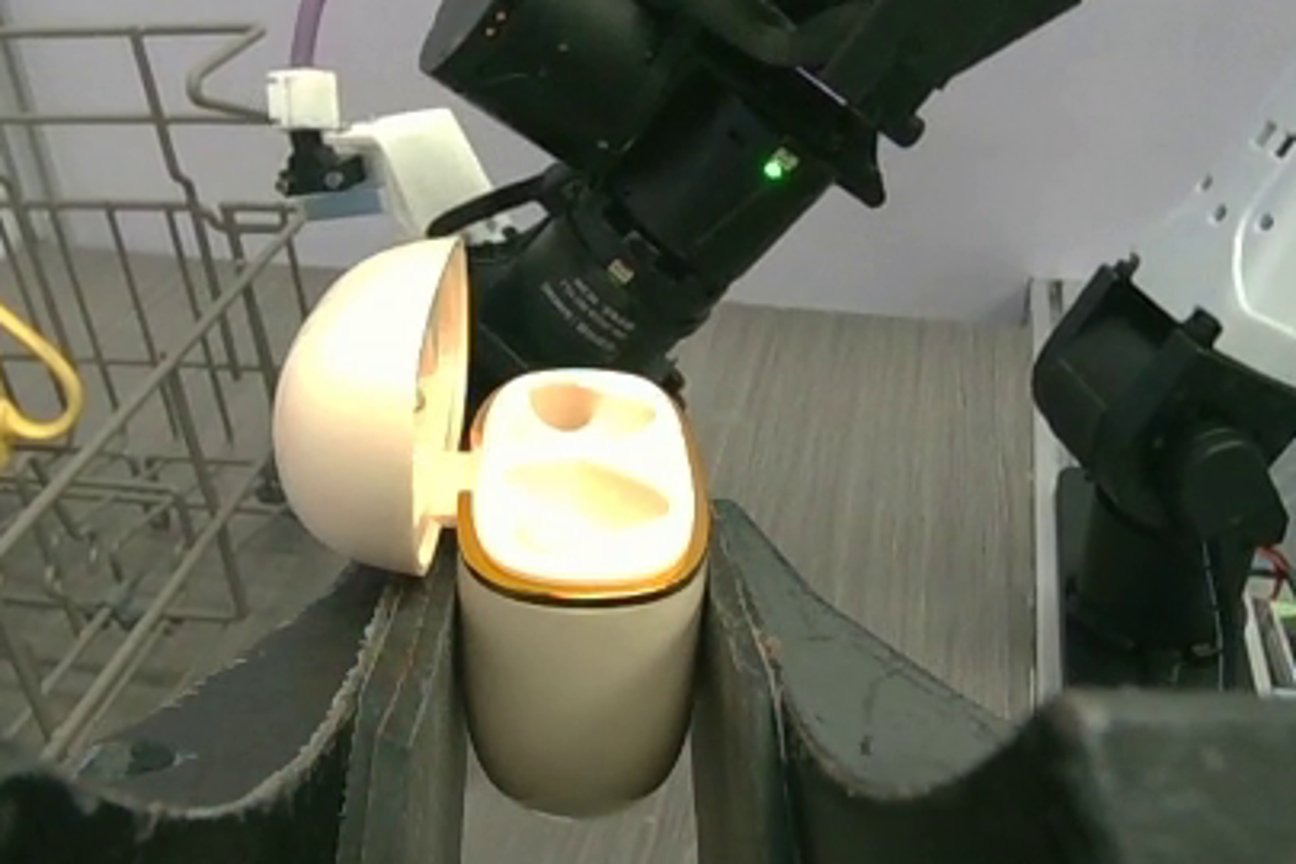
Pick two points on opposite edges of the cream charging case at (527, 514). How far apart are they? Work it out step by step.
Actual span ≈ 5.2 cm
Edge pixels: (348, 272), (687, 730)
Span in pixels = √((687 - 348)² + (730 - 272)²) = 570 px
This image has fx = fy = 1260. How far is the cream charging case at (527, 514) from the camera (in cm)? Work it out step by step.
Distance = focal length · actual span / span in pixels = 1260 · 5.2 / 570 = 11.5 cm
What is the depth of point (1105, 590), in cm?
49.5
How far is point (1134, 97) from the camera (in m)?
0.721
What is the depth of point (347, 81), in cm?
83.4
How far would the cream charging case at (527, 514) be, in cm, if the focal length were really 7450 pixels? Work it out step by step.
Distance = focal length · actual span / span in pixels = 7450 · 5.2 / 570 = 68.0 cm
